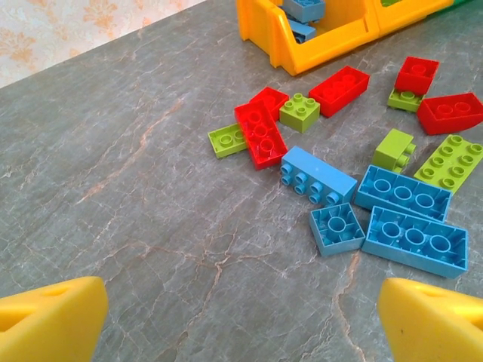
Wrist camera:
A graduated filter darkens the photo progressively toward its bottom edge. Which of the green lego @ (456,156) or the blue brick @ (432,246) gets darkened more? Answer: the blue brick
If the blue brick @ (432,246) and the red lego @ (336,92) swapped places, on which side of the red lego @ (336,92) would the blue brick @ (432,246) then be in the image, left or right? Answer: left
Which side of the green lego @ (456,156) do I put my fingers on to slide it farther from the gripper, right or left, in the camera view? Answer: left
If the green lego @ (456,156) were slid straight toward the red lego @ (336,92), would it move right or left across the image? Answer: left
